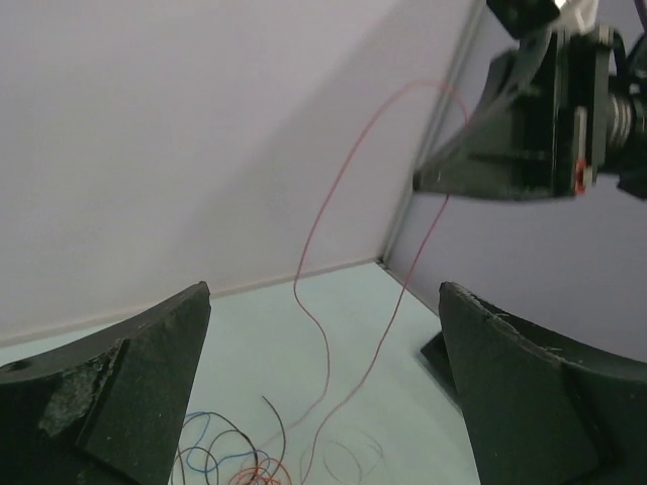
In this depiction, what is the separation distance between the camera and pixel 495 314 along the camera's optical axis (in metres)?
0.109

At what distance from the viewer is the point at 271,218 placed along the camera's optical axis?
0.861 meters

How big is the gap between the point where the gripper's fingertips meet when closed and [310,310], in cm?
75.7

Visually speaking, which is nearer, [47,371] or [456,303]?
[47,371]

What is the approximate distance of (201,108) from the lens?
25.18 inches

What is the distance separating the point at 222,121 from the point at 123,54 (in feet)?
0.586

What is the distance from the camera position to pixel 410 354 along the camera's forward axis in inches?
33.66

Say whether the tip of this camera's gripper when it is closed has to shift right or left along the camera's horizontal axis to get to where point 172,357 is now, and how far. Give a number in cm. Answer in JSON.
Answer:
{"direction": "left", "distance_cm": 4.3}

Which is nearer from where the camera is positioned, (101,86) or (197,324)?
(197,324)

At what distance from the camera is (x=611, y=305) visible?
0.762 metres

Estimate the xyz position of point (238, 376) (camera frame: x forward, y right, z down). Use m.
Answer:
(0.696, -0.157, 0.231)

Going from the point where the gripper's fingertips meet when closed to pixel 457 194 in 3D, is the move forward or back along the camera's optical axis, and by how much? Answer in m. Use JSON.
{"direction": "forward", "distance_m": 0.079}

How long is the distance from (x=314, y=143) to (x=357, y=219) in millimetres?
288

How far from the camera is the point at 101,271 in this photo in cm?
68.9

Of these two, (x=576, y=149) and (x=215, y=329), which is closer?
(x=576, y=149)

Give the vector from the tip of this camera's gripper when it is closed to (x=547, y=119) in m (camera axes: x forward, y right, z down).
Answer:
(0.084, 0.133, -0.093)

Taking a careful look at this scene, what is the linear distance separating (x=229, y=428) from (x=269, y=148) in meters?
0.498

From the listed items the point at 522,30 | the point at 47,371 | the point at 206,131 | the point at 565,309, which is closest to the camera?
the point at 47,371

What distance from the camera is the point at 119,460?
0.086 metres

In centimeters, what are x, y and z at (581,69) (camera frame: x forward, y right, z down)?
(23.2, 15.1, -10.5)

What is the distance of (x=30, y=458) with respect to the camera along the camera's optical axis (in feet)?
0.209

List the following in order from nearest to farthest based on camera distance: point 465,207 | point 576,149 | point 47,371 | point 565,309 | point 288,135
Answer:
point 47,371
point 576,149
point 288,135
point 565,309
point 465,207

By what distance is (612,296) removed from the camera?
759 mm

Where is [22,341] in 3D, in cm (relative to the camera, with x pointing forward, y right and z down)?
(64.9, -50.5, 15.8)

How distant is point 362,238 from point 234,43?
0.625 metres

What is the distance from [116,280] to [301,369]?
0.378 meters

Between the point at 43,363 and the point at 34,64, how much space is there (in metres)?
0.566
